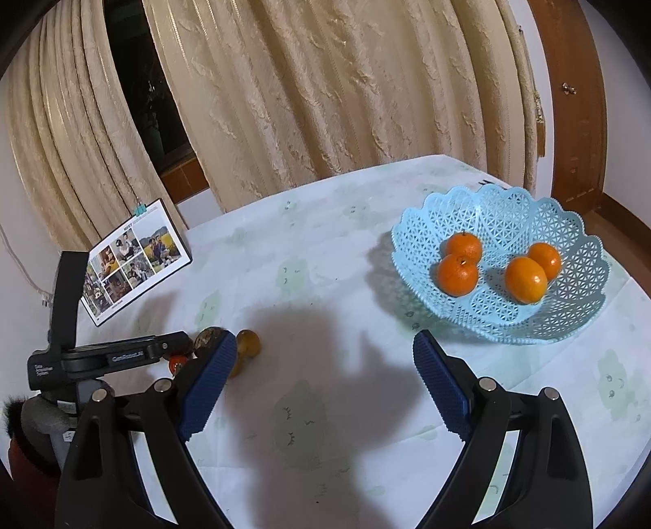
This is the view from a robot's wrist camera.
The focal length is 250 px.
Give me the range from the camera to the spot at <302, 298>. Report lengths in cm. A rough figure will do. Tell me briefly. About 27 cm.
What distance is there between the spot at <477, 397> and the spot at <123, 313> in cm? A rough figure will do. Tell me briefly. It comes to 55 cm.
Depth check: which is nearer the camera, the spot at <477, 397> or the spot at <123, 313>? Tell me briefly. The spot at <477, 397> is closer to the camera.
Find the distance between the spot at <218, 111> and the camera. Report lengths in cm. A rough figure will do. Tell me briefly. 57 cm.
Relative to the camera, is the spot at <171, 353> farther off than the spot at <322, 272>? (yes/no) no
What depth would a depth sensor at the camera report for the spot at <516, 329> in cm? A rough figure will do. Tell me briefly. The depth is 15 cm.
